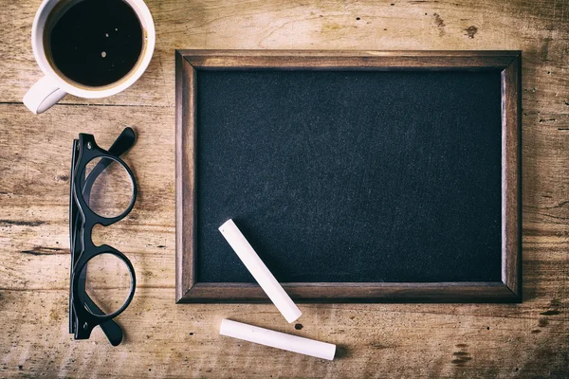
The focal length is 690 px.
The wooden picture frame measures 24.0 cm across.
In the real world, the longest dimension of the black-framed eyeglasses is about 14.1 cm.
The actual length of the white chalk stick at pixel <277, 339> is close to 8.2 cm.
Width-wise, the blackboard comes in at 21.8 cm.
